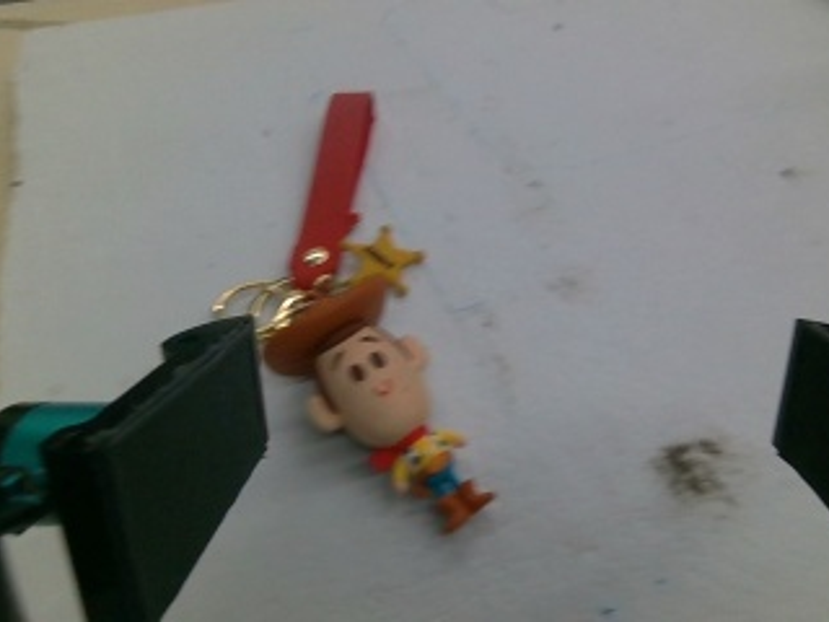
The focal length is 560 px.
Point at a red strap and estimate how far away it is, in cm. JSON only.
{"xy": [332, 216], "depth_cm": 20.7}
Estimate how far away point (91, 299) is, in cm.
18.8
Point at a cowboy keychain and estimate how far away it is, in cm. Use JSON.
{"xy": [327, 343], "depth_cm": 15.2}
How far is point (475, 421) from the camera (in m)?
0.167
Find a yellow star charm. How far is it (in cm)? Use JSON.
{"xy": [384, 260], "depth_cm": 19.8}
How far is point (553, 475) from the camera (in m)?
0.157
